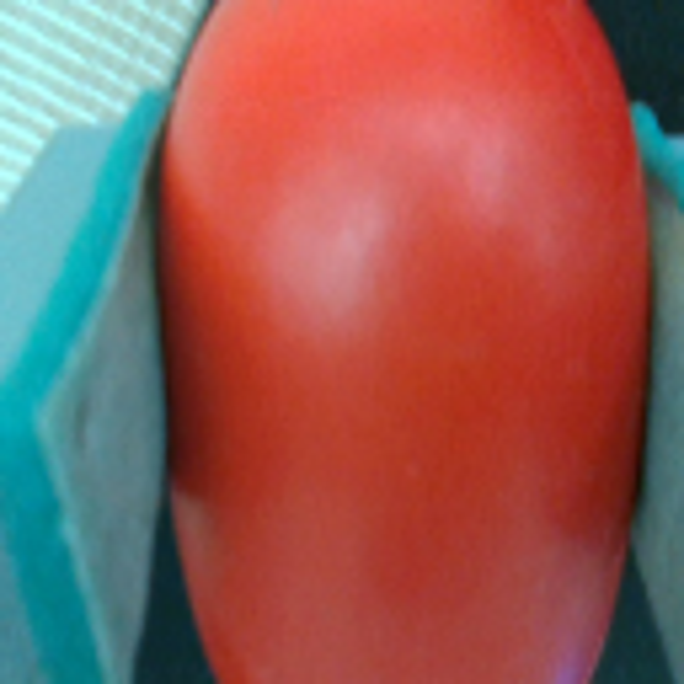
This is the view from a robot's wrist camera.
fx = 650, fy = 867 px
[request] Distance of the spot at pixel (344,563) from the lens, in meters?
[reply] 0.061
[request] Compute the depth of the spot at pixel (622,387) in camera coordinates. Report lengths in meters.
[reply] 0.063
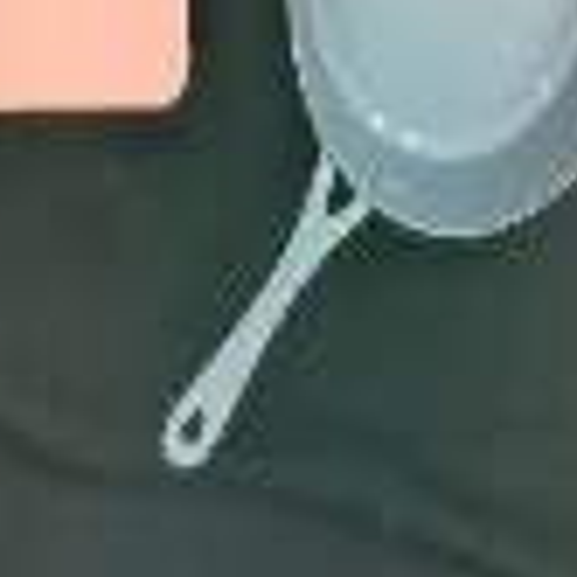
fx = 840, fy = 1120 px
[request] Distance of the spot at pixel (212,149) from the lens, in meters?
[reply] 0.333
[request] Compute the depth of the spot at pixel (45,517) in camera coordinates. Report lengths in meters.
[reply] 0.388
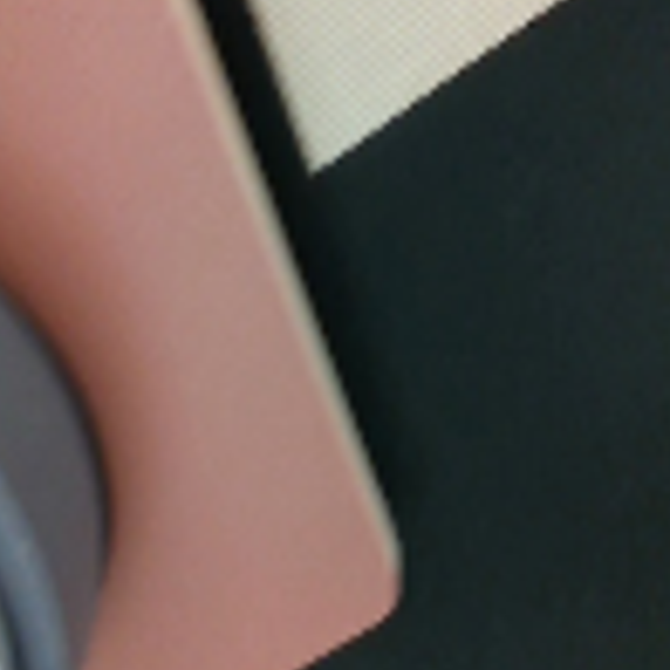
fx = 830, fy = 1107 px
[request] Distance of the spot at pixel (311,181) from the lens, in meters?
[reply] 0.252
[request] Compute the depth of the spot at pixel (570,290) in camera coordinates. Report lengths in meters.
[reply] 0.259
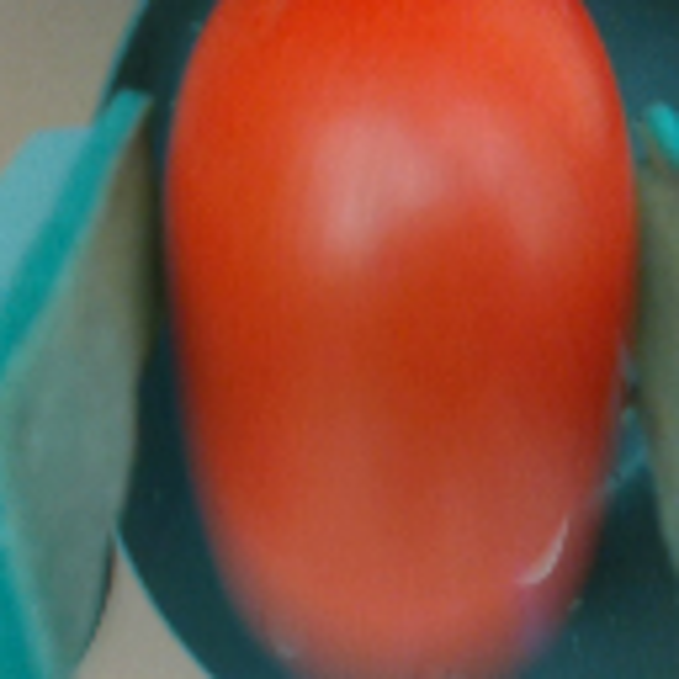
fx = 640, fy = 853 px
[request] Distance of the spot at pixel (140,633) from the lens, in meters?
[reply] 0.230
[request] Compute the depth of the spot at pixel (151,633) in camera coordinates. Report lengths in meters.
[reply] 0.231
